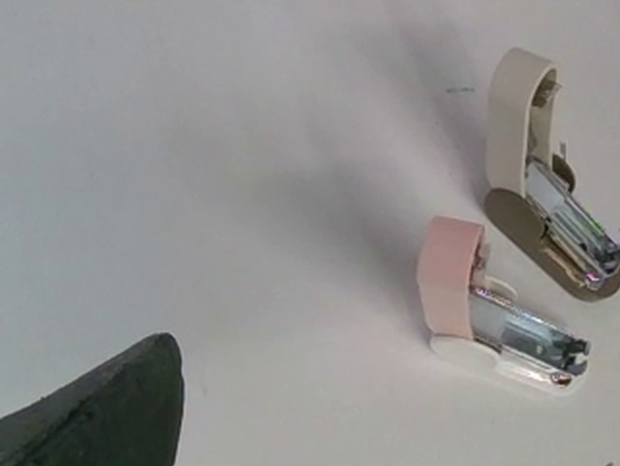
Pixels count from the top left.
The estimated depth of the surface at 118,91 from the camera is 29.6 centimeters.
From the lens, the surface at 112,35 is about 30.1 centimeters away.
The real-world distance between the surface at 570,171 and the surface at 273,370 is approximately 13.4 centimeters.
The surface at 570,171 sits 31.0 centimeters from the camera.
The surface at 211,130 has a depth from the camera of 30.1 centimeters.
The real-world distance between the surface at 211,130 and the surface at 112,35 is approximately 4.6 centimeters.
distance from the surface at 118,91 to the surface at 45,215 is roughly 5.0 centimeters
